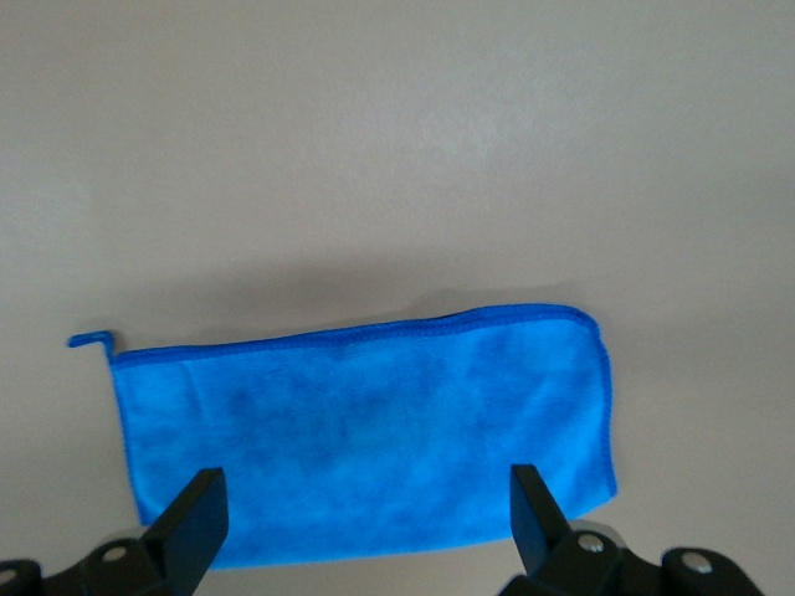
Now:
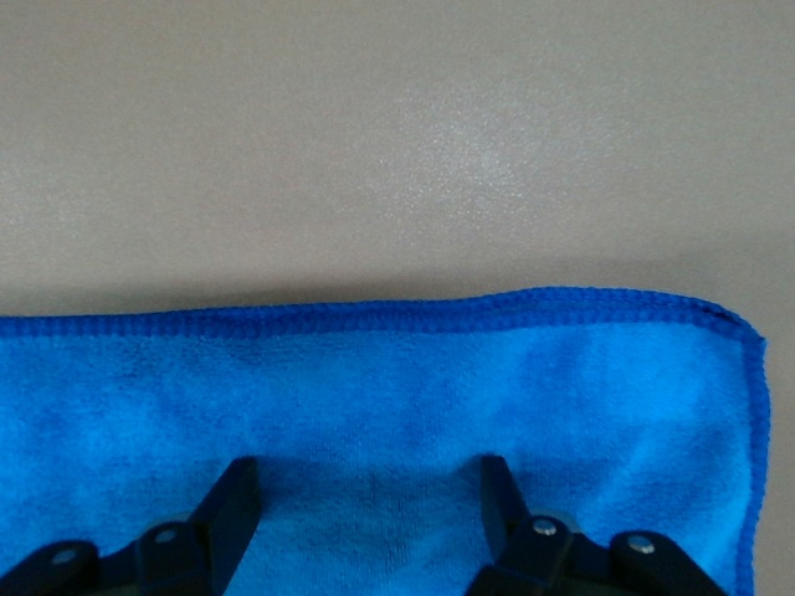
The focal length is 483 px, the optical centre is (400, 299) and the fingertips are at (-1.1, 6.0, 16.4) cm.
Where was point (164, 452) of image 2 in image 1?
[297, 407]
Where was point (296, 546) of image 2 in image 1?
[369, 450]
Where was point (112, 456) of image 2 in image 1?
[270, 411]
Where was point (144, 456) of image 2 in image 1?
[287, 410]
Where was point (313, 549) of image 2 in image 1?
[378, 451]
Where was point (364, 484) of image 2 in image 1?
[401, 415]
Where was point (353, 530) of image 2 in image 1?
[398, 439]
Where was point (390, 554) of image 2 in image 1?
[418, 450]
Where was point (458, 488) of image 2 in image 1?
[451, 413]
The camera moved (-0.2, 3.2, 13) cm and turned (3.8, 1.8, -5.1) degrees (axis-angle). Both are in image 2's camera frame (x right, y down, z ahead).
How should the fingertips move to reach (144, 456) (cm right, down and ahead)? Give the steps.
Match in image 1: (287, 410)
Lens distortion: small
Corrected for the turn = (287, 410) rotated by (-3.8, -1.8, 5.1) degrees = (258, 434)
Disparity in x = 258 − 144 = 114 px
Pixels from centre = 258 − 400 = -142 px
Depth = (focal length × move right − pixels from centre × move ahead) ÷ disparity = (483 × (-0.2) − (-142) × 13) ÷ 114 = (-96.6 − (-1846)) ÷ 114 = 1749.4 ÷ 114 = 15.3 cm
Right of the camera ≈ -8.2 cm
Down from the camera ≈ 5.1 cm
Offset = (right, down, depth) − fingertips = (-8.2, 5.1, 15.3) − (-1.1, 6.0, 16.4) = (-7.1, -0.9, -1.1) cm
Between the fingers? no
